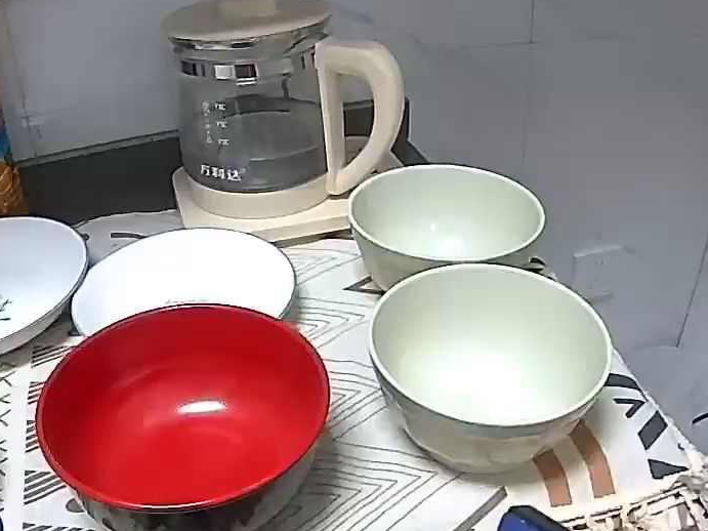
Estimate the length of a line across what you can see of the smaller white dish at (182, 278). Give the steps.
True span ≈ 17.7 cm
Edge pixels: (78, 288), (293, 267)
Apparent span = √((293 - 78)² + (288 - 267)²) = 216 px
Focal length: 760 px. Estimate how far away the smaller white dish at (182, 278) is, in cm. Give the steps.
Distance from the camera = focal length × true span / apparent span = 760 × 17.7 / 216 = 62.3 cm
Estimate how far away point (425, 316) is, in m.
0.513
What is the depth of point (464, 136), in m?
0.902
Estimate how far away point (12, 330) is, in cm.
62.8
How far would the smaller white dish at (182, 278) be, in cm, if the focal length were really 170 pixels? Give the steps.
Distance from the camera = focal length × true span / apparent span = 170 × 17.7 / 216 = 13.9 cm
